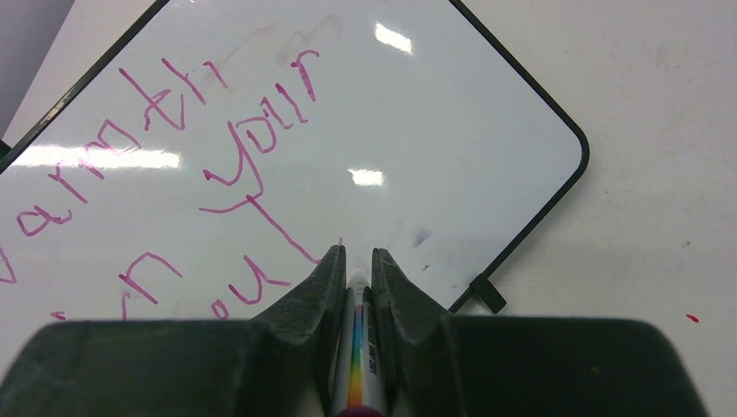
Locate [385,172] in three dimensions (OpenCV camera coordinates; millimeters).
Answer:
(14, -25, 267)

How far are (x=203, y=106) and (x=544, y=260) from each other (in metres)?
0.277

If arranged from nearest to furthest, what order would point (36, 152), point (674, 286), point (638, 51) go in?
point (36, 152)
point (674, 286)
point (638, 51)

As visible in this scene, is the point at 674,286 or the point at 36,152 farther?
the point at 674,286

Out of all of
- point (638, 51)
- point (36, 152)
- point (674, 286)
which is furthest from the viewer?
point (638, 51)

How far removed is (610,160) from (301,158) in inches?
9.87

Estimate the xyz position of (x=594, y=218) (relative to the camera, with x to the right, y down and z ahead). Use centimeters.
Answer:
(18.1, 0.8, 29.7)

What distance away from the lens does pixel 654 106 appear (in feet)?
1.024

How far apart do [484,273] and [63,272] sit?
29.3 cm

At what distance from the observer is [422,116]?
0.267 meters

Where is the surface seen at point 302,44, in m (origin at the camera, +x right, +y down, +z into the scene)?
(-0.044, -0.112, 0.257)

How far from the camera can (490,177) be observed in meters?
0.275

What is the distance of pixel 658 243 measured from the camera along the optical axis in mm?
278

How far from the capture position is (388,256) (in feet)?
0.424

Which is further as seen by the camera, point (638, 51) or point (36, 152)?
point (638, 51)

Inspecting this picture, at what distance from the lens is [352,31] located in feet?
0.851

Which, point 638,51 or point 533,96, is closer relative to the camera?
point 533,96

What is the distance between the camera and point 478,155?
0.273 metres

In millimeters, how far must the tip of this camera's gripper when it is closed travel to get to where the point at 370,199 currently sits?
120

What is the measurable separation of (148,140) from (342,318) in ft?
0.718

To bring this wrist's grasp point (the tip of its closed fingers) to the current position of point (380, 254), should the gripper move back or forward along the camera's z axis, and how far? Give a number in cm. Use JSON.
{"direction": "back", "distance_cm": 1.8}

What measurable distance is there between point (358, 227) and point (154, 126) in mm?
154

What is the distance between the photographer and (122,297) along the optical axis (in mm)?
255

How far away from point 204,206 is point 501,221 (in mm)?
211

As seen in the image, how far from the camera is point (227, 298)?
262 mm

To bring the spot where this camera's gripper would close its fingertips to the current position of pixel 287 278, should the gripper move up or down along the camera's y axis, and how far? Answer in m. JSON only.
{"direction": "down", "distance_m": 0.031}

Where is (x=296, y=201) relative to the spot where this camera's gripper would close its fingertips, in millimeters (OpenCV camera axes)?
(-45, -22, 113)
